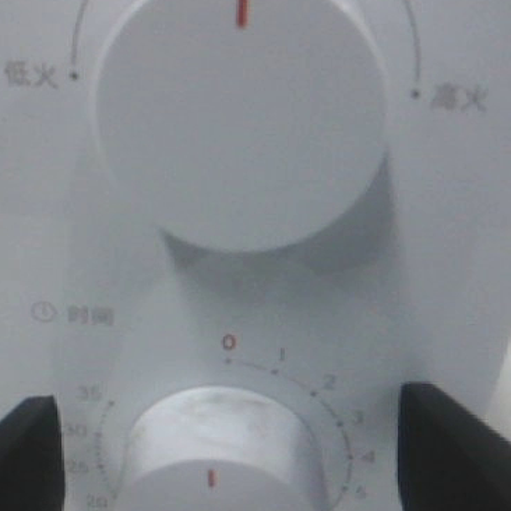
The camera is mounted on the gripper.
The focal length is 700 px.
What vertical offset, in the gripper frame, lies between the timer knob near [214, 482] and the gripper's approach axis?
0.1 inches down
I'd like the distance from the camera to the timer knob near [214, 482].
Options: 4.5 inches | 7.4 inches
4.5 inches
